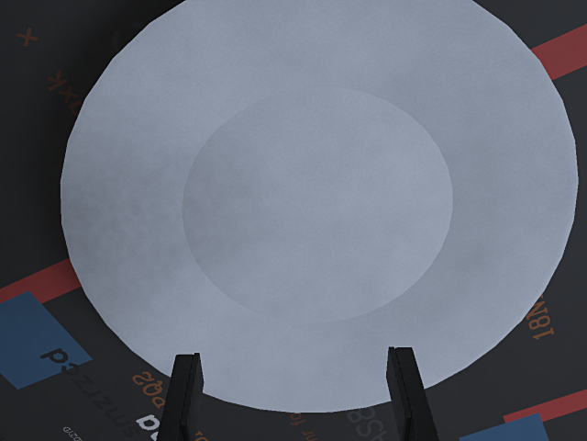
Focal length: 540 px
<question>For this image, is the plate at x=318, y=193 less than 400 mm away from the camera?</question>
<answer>yes</answer>
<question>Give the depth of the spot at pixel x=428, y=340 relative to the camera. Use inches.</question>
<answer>9.7 in or so.</answer>
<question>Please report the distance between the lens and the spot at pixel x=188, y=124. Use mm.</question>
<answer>Maybe 196 mm.</answer>
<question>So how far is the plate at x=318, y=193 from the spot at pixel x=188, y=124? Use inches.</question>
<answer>Best guess: 2.3 in.</answer>
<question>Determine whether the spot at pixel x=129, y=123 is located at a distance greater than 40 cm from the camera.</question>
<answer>no</answer>
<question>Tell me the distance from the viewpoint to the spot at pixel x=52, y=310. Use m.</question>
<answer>It's 0.247 m away.</answer>
